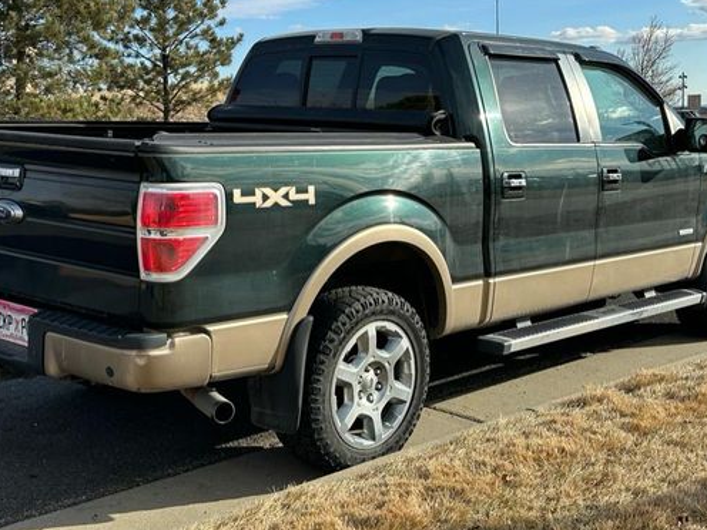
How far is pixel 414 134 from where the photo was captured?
4.69m

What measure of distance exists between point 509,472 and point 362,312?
94cm

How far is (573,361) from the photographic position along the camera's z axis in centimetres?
634

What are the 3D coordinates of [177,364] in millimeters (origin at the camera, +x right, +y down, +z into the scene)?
(-676, 380, 3591)

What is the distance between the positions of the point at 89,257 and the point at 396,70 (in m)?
2.13

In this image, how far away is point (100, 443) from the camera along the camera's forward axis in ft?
15.6

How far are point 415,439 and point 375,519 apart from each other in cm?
121

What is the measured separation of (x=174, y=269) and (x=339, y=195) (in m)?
0.87

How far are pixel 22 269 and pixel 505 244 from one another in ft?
7.87

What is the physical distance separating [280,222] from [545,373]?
2.81 meters

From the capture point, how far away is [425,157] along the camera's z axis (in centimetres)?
444

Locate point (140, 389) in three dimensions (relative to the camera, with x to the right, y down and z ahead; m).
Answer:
(-0.81, 0.48, 3.58)

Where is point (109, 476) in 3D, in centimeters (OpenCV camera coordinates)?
(-113, 98, 433)

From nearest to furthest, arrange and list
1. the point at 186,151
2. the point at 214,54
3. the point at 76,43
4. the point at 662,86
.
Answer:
the point at 186,151 → the point at 76,43 → the point at 214,54 → the point at 662,86

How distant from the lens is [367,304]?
4221 mm

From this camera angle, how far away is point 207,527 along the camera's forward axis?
3.62 m

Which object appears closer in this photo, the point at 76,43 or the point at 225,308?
the point at 225,308

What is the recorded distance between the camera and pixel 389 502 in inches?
148

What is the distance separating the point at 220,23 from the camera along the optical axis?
30.6 m

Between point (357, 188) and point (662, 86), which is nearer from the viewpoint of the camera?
point (357, 188)

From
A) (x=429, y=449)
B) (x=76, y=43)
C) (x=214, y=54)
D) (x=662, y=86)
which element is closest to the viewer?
(x=429, y=449)

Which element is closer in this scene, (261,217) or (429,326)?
(261,217)

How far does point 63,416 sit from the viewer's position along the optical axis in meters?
5.13
